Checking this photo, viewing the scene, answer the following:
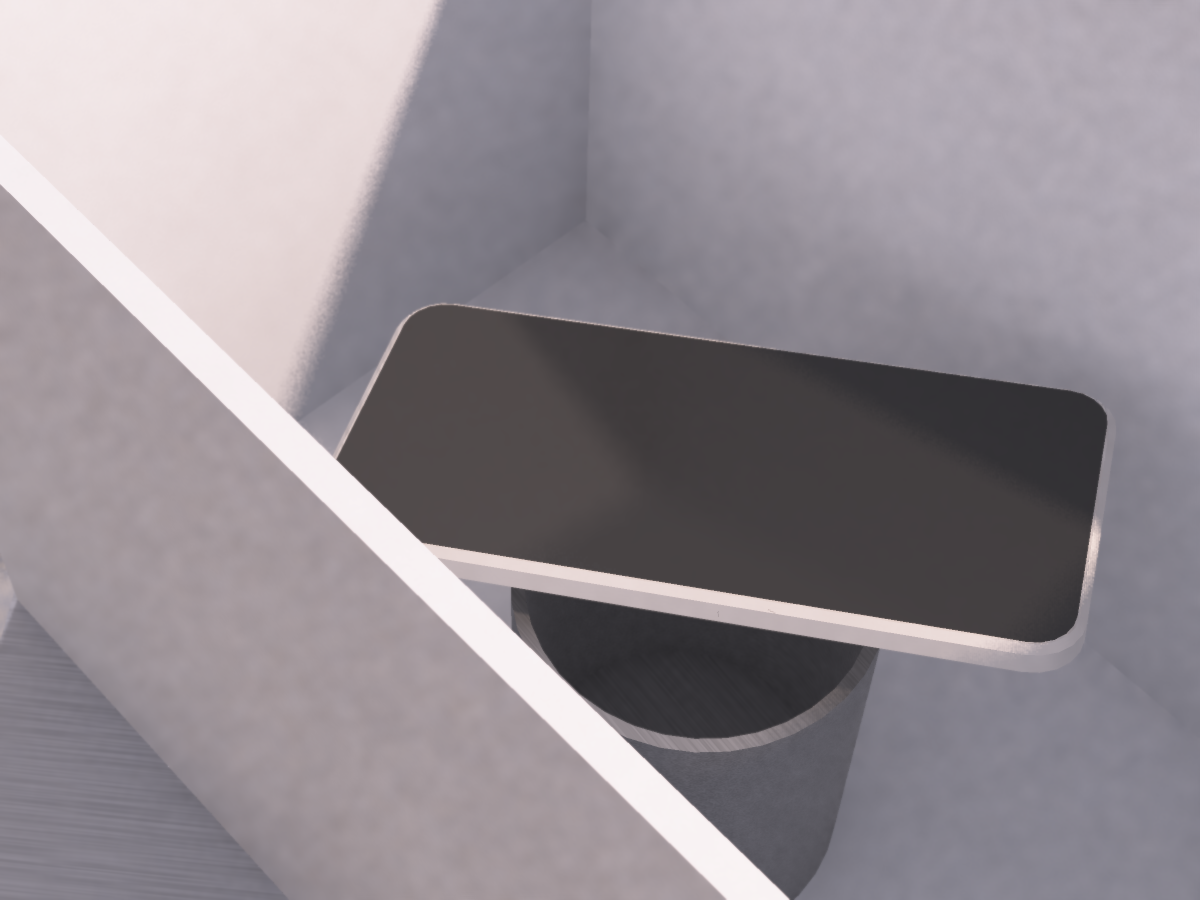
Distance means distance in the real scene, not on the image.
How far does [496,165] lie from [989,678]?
18.6cm

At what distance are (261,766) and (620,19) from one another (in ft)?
0.712

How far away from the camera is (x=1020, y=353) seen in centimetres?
53.1

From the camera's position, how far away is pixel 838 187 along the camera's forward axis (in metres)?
0.549

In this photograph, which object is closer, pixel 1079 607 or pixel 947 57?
pixel 1079 607

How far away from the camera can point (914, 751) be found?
22.21 inches

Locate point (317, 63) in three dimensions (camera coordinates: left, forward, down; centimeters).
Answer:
(6.5, 52.1, -8.9)

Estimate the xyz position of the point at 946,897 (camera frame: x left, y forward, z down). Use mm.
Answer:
(-83, 542, 107)

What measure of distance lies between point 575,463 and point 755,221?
0.134m

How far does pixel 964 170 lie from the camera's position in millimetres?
507

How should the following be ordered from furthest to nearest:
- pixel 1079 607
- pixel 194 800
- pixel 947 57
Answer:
pixel 194 800 → pixel 947 57 → pixel 1079 607

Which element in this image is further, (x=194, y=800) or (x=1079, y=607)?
(x=194, y=800)

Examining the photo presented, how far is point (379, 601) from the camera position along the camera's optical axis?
35.1 cm

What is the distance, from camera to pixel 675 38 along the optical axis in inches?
22.28

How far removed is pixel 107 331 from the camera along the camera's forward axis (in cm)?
38.0

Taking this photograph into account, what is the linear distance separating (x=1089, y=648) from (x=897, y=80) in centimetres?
16.4

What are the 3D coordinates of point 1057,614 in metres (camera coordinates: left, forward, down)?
(-0.089, 0.440, 0.032)

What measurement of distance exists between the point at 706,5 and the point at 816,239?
6.5 cm

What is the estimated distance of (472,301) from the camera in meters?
0.640

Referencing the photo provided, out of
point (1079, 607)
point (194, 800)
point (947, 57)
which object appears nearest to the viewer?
point (1079, 607)

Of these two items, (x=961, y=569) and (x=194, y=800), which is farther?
(x=194, y=800)

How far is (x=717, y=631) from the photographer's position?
56.2cm

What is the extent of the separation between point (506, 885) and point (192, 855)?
0.180m
